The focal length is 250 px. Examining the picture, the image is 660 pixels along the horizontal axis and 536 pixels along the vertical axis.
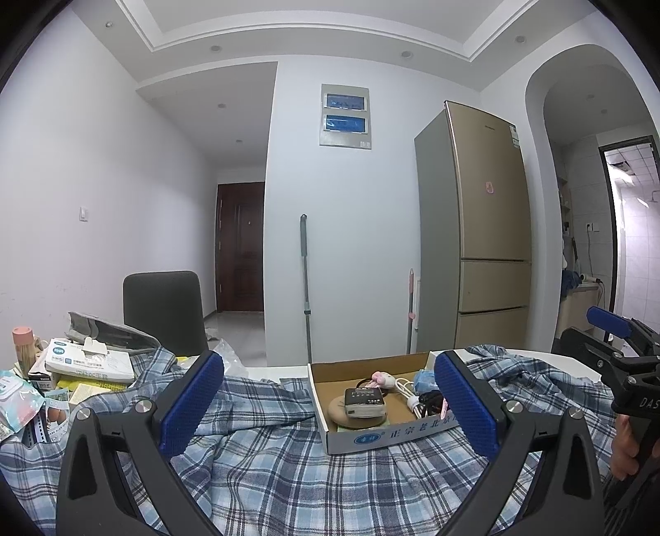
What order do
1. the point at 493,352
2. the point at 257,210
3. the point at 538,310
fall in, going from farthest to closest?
the point at 257,210 > the point at 538,310 > the point at 493,352

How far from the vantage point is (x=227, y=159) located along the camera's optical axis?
3445mm

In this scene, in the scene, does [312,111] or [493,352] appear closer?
[493,352]

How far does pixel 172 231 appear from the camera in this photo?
2.437 metres

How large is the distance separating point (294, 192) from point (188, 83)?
59.12 inches

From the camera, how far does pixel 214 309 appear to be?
388.3 centimetres

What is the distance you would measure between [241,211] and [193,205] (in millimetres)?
1015

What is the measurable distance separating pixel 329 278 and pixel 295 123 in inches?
39.40

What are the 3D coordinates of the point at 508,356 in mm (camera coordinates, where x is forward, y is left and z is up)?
(391, -351, -154)

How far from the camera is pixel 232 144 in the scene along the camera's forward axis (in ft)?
9.613

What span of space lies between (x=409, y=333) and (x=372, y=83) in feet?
5.498

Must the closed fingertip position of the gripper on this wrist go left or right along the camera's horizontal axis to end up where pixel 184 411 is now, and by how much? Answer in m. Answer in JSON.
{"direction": "left", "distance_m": 0.051}

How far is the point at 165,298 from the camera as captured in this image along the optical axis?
859 millimetres

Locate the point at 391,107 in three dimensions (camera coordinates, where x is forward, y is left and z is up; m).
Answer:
(1.421, -0.423, 1.177)

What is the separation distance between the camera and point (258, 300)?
13.159 ft

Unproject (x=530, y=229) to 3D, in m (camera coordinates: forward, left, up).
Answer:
(1.054, -1.102, 0.266)

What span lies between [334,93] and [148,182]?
184.5cm

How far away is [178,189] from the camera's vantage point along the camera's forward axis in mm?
2480

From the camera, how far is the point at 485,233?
102.4 centimetres

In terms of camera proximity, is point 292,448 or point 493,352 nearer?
point 292,448

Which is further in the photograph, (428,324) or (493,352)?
(428,324)

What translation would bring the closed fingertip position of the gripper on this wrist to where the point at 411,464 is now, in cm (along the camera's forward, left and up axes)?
(8.7, -9.1, -17.4)

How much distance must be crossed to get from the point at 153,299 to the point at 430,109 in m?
2.047

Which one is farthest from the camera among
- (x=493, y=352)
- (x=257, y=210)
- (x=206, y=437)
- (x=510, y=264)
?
(x=257, y=210)

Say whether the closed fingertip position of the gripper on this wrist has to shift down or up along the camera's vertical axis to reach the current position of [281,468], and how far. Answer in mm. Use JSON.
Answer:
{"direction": "down", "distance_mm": 168}

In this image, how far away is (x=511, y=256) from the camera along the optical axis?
1.050 meters

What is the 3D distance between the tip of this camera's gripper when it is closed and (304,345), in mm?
1401
